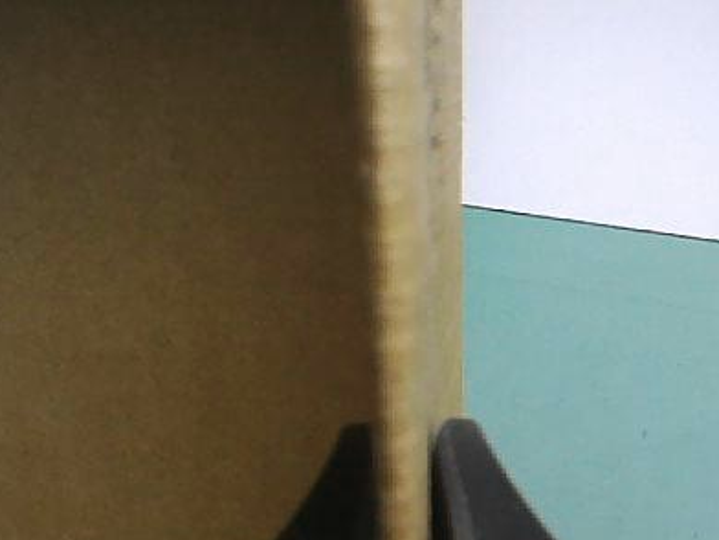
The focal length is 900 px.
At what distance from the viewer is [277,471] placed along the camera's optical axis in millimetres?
187

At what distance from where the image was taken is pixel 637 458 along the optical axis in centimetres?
46.9

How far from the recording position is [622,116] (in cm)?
63.6

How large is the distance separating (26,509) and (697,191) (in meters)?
0.497

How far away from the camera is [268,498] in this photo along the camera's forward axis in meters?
0.189

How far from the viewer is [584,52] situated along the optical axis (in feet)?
2.234

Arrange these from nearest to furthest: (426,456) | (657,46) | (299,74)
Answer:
(426,456) < (299,74) < (657,46)

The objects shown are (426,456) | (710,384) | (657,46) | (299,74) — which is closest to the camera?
(426,456)

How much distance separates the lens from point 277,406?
0.184 m

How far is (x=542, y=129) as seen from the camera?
2.069 feet

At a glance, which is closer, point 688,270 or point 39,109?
point 39,109

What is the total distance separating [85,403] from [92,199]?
4.3 cm

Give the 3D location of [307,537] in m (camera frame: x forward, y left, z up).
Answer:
(0.090, 0.005, -0.026)

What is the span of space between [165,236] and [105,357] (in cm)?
2.9

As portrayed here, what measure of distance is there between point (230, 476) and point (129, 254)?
5.0 cm

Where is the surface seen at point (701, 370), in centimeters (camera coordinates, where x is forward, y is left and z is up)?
(50.0, -19.0, -5.6)

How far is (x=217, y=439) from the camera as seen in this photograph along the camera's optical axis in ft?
0.617

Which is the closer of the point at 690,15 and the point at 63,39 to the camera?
the point at 63,39

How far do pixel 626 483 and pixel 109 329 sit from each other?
0.346m

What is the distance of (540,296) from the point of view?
0.536 metres

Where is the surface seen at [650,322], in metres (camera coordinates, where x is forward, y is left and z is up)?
(0.521, -0.169, -0.030)

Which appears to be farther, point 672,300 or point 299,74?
point 672,300

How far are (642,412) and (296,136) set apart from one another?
369 mm
